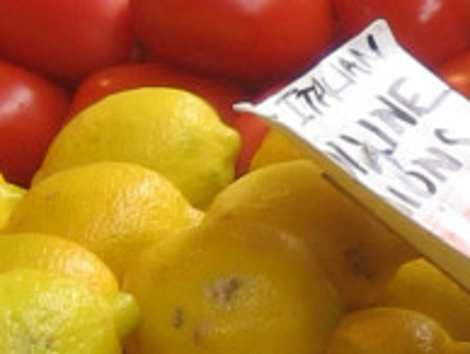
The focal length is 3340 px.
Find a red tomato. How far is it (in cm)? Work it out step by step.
Pixel: (156, 81)
Opposite edges: (81, 83), (243, 90)
Size in the image = sqrt((243 - 81)**2 + (90 - 83)**2) = 162 px
Physical size ~ 6.4 cm
Distance = focal length * physical size / size in the image = 3340 * 6.4 / 162 = 132.0 cm
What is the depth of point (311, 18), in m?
1.302
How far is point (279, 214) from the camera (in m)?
1.012
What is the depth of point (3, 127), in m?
1.333
